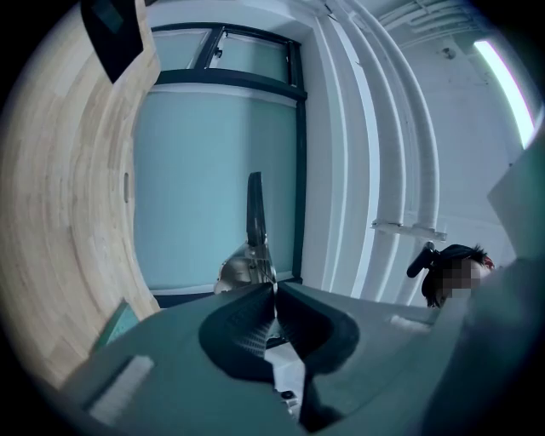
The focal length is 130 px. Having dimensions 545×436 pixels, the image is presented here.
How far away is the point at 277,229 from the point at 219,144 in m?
0.774

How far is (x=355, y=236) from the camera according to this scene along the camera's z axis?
2.574ft

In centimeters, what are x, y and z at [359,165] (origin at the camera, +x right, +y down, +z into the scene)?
(59.3, -36.4, 75.8)

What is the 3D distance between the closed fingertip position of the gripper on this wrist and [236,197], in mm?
842

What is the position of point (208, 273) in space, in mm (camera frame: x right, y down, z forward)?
(-486, 414, 851)

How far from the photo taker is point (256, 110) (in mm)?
857

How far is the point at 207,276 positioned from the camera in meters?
0.849

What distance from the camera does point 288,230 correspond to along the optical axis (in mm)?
1079

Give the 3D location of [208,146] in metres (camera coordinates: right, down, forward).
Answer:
(-0.450, -0.495, 0.759)

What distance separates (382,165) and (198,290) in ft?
5.001

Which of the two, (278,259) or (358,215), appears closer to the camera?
(358,215)

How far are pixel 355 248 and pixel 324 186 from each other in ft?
1.566

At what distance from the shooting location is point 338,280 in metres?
0.864

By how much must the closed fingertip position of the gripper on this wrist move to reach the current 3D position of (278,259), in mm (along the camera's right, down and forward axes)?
(28, 300, 959)

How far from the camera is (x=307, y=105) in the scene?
3.135 ft

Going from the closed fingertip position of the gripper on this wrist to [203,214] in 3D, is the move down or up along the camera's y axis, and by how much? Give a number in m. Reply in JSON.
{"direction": "up", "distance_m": 0.080}

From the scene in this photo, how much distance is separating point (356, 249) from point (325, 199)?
40.4cm

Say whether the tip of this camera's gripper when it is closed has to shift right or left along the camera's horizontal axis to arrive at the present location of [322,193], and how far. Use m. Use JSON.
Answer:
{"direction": "right", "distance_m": 0.338}

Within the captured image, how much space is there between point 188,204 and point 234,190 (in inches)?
12.85

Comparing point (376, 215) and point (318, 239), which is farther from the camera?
point (318, 239)

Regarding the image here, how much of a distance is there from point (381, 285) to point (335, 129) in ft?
3.621

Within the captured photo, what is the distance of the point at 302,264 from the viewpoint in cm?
106.6

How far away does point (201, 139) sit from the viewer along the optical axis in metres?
0.734

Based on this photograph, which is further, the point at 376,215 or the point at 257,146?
the point at 257,146

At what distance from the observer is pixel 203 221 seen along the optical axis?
31.72 inches
